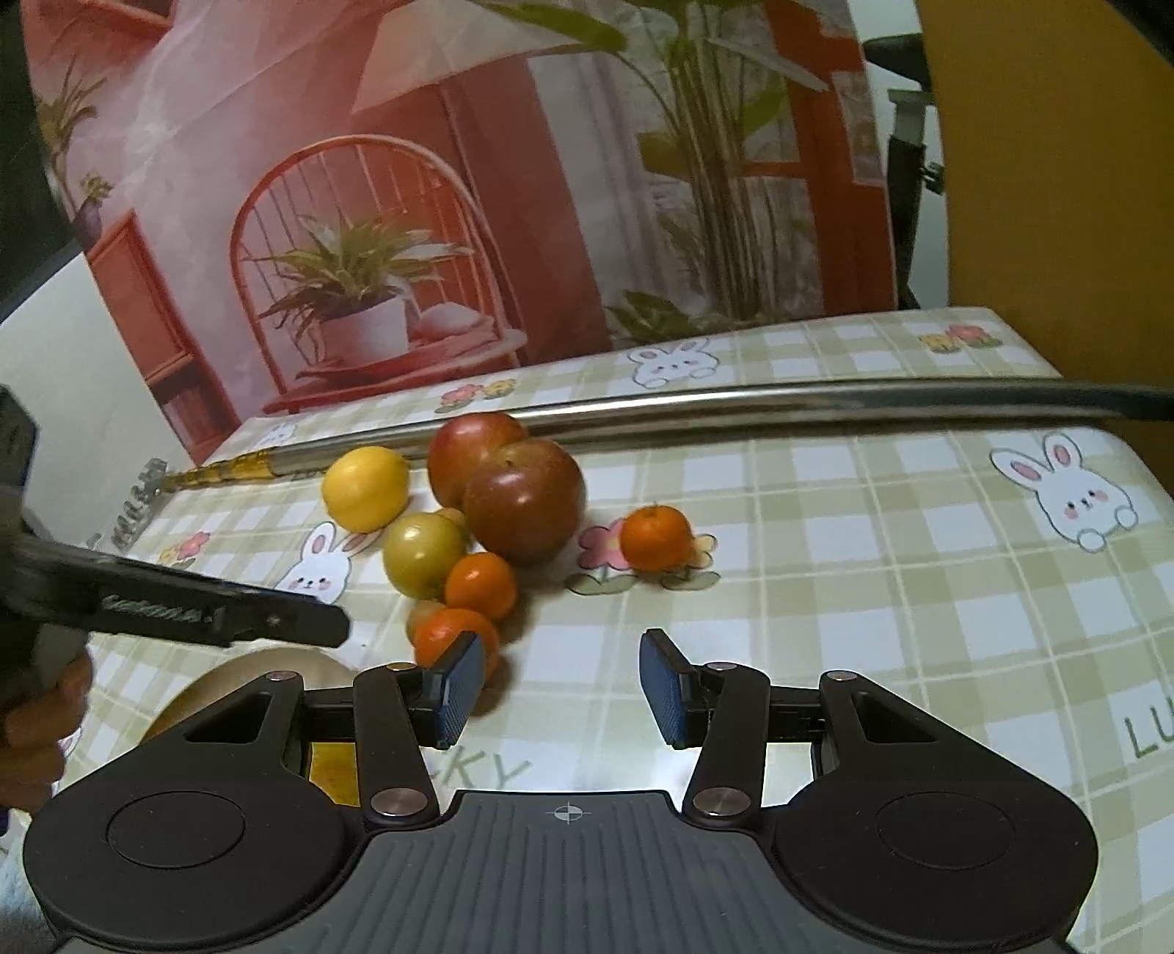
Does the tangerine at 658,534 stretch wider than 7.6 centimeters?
No.
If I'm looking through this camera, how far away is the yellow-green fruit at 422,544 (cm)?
27.3 centimeters.
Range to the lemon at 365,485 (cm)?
33.9 centimeters.
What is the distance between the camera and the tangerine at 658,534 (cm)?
25.2 centimeters.
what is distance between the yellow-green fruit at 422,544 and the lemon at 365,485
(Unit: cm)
9.3 centimeters.
